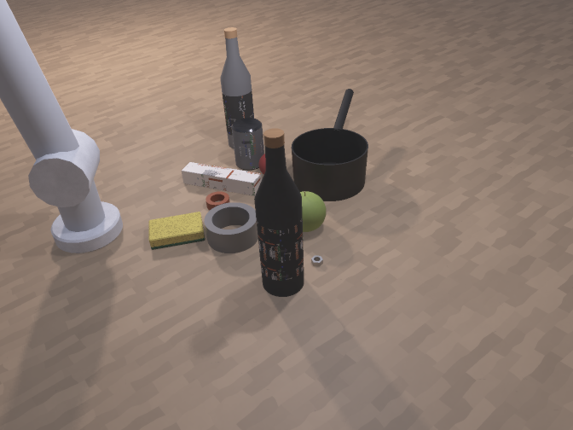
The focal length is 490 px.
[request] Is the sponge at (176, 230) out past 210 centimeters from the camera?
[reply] No.
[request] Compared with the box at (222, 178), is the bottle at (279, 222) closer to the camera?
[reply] Yes.
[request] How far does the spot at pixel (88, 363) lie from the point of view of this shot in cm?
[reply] 76.2 centimeters.
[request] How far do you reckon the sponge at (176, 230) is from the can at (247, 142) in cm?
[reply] 30.0 centimeters.
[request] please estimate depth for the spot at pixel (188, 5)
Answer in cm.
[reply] 259.8 centimeters.
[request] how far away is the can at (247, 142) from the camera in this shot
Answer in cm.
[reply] 116.3 centimeters.
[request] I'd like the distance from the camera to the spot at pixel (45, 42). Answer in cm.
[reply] 220.8 centimeters.
